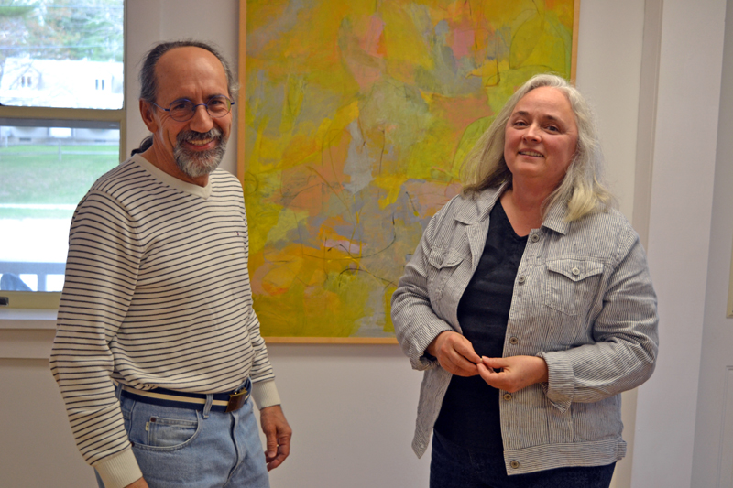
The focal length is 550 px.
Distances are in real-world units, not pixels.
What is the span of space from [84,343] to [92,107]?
5.34 ft

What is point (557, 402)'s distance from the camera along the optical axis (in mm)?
1258

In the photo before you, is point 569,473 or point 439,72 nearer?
point 569,473

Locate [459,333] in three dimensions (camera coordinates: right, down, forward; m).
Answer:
(0.23, 0.22, 1.35)

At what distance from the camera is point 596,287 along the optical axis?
1.27m

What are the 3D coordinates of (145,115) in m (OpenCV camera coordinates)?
(-0.53, -0.31, 1.31)

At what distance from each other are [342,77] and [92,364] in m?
1.53

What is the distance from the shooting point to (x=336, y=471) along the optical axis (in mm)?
2396

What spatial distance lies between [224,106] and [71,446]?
171cm

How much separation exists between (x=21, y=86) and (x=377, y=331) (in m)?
1.84

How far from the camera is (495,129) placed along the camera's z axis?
1521 mm

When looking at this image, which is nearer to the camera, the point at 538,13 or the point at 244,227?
the point at 244,227

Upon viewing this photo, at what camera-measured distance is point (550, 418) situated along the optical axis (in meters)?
1.28

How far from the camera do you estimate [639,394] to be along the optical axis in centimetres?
233

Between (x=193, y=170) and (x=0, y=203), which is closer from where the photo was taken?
(x=193, y=170)

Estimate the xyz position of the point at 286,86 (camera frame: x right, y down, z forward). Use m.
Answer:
(-0.32, -0.64, 2.22)

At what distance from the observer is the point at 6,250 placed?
2404 millimetres

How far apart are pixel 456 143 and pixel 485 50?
0.40 m

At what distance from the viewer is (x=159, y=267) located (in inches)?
46.3

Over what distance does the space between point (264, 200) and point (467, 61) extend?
40.2 inches

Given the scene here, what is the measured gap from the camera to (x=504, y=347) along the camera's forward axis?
1.29 m
